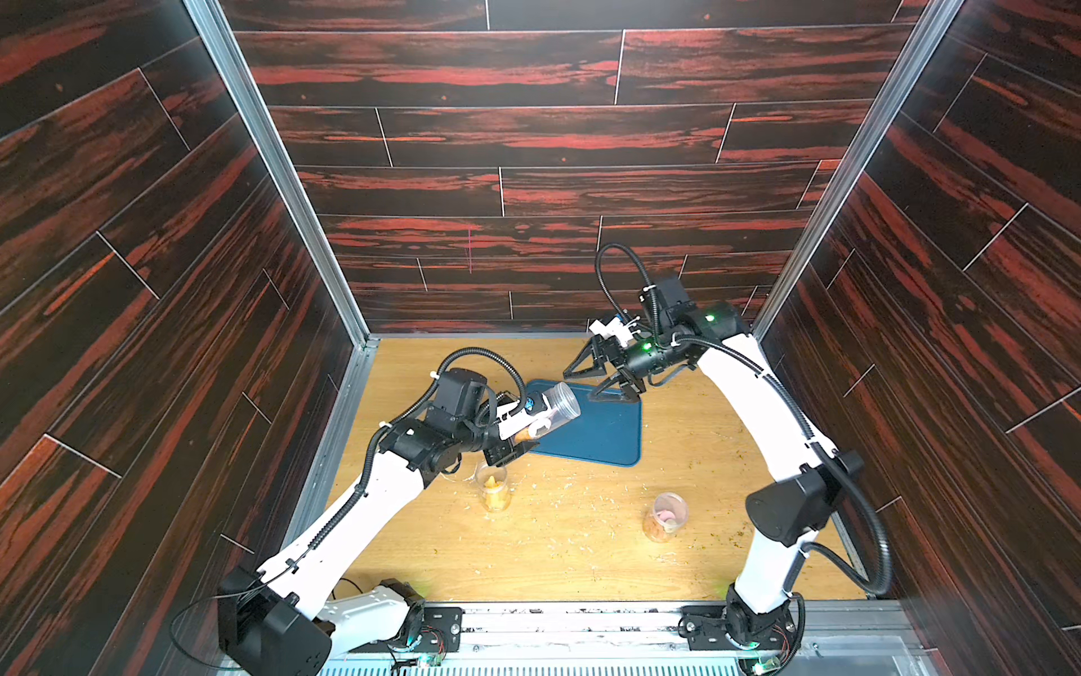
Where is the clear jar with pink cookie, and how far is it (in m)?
(668, 517), 0.837 m
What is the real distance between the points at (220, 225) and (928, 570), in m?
1.37
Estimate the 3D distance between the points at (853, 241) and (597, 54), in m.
0.65
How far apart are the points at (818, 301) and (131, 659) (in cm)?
141.8
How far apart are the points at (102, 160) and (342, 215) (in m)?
0.46
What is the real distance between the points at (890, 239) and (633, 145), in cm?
51.9
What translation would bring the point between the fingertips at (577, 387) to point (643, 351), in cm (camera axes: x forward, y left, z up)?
-7.4, -9.5, 5.8
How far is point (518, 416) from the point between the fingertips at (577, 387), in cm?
13.6
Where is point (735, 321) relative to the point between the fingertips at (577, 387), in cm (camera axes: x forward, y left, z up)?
-16.6, -19.3, 9.3
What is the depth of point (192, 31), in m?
0.68
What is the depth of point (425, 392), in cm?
58.4
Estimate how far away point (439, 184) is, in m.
0.89
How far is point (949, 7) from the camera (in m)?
0.66
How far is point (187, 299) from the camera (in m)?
0.65
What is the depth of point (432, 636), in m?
0.74
